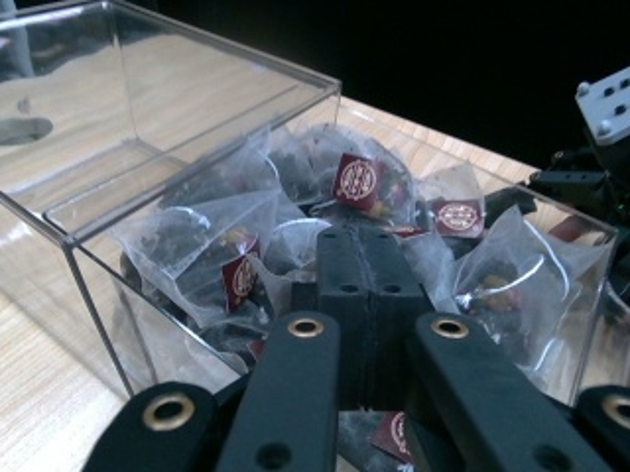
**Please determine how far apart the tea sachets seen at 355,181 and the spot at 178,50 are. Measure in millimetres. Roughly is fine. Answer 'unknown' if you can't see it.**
165 mm

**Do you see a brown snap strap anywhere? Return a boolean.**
false

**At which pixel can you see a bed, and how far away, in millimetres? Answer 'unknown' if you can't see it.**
unknown

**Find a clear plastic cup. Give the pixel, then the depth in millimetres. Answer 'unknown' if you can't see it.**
unknown

